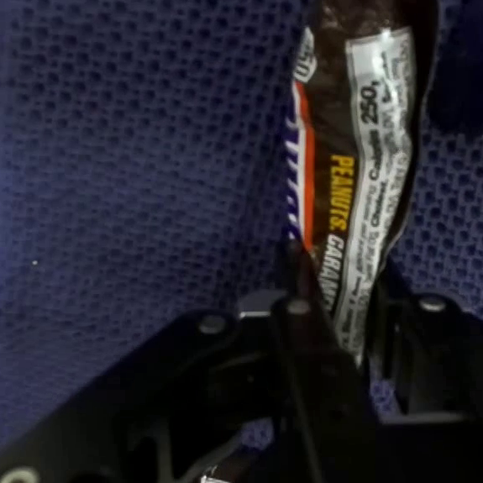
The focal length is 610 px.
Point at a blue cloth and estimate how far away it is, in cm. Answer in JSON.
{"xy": [131, 129], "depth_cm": 17.5}
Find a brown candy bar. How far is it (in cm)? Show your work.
Pixel: (361, 147)
Edge pixels: (285, 144), (415, 166)
Apparent span = √((415 - 285)² + (166 - 144)²) = 132 px
Actual span ≈ 2.9 cm
Distance from the camera = focal length · actual span / apparent span = 610 · 2.9 / 132 = 13.4 cm
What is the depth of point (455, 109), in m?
0.161
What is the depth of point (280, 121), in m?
0.171
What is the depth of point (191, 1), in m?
0.157
